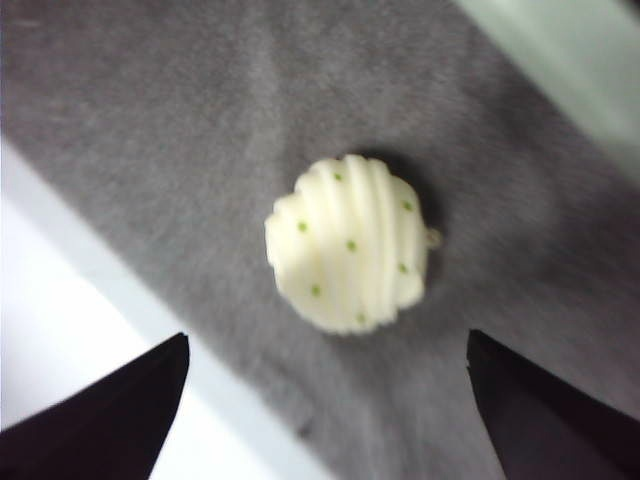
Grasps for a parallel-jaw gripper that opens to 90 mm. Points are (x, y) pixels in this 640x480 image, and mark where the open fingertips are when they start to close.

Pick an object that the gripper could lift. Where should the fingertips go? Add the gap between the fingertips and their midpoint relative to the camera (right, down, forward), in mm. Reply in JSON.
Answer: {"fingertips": [[265, 171], [444, 305]], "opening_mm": 78, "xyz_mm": [9, 0, 157]}

